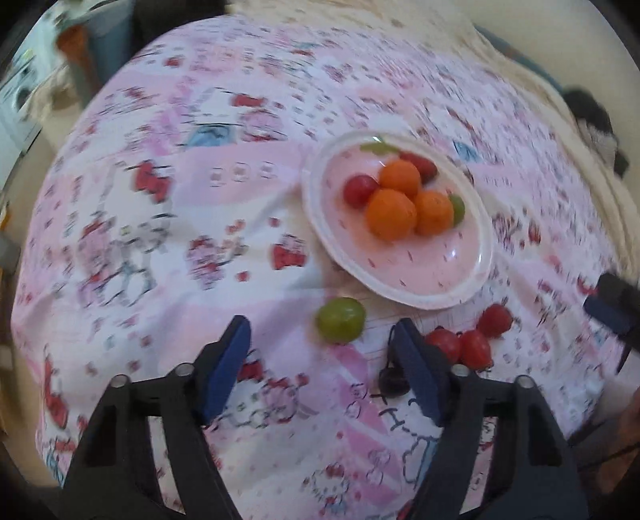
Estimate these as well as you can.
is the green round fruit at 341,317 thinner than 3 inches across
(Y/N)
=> Y
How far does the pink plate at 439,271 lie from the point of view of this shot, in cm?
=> 21 centimeters
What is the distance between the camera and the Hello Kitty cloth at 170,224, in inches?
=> 7 inches
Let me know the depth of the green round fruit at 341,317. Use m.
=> 0.15 meters
